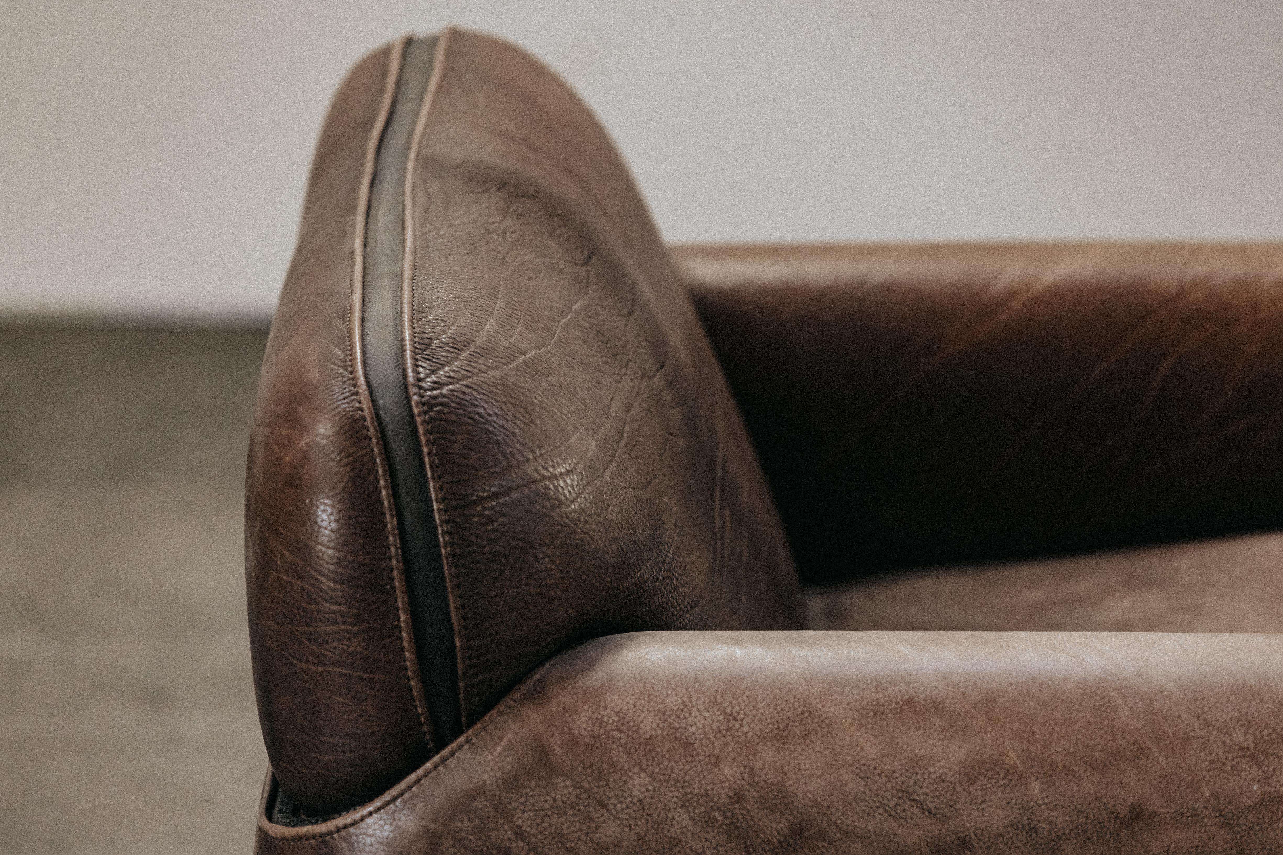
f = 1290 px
depth to the leather backrest cushion at (503, 428): 740 millimeters.
lens-to-dark leather trim strip at (397, 401) distance: 720 millimeters.
the point at (332, 471) distance from viewpoint: 708 millimeters.
